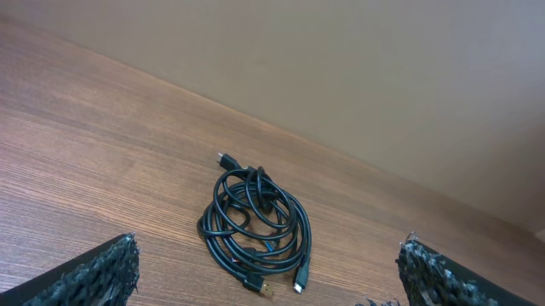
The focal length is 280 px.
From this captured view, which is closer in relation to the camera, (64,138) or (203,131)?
(64,138)

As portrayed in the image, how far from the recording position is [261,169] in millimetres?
375

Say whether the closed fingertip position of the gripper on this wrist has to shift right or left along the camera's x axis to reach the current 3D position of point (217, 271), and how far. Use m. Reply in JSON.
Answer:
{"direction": "left", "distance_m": 0.054}

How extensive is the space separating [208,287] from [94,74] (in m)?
0.420

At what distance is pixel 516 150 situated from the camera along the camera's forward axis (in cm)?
69.6

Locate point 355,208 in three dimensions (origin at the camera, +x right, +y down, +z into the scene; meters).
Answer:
(0.148, 0.098, 0.493)

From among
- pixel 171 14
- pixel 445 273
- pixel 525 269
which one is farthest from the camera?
pixel 525 269

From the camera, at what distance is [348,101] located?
24.29 inches

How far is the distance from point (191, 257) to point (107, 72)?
1.321ft

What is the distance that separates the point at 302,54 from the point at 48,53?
0.451 metres

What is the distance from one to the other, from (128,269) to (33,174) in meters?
0.261

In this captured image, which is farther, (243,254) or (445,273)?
(243,254)

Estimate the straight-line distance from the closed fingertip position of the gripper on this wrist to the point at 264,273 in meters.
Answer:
0.210

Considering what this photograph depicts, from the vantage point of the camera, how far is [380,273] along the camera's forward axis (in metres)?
0.379

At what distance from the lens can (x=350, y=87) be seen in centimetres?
60.0

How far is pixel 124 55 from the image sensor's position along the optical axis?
0.553 metres

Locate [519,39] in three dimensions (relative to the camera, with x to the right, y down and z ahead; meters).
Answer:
(0.499, -0.231, 0.553)

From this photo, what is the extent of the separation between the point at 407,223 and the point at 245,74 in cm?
44.3

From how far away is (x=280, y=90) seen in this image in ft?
1.969

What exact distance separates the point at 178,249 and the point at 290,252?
0.425 ft

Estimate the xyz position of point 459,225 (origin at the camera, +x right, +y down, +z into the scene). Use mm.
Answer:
(439, 170, 644)

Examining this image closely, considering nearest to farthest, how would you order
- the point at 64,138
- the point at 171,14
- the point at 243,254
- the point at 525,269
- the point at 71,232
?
1. the point at 71,232
2. the point at 243,254
3. the point at 64,138
4. the point at 171,14
5. the point at 525,269

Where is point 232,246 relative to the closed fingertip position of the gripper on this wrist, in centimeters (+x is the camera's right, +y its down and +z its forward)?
(-4.1, 6.3, 19.2)

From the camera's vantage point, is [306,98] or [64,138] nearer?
[64,138]

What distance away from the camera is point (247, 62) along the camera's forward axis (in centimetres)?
56.8

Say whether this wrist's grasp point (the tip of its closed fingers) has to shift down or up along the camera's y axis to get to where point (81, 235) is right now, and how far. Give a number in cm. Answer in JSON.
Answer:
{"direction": "down", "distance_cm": 3.8}

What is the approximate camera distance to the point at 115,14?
0.514m
